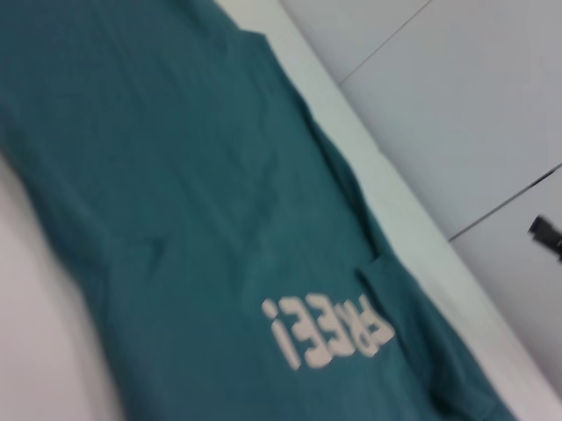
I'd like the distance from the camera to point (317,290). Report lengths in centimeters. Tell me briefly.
The z-distance from the camera to point (317,290) is 44.2 cm.

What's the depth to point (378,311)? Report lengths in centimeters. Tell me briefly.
Along the camera's viewing axis, point (378,311) is 51.1 cm out.

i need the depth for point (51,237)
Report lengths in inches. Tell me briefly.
The camera is separated from point (51,237) by 10.6 in.

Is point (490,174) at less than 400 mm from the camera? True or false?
False

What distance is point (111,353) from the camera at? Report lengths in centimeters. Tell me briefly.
The depth of point (111,353) is 24.8 cm.

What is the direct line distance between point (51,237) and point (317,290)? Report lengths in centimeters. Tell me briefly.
The distance separating point (51,237) and point (317,290) is roughly 23.2 cm.

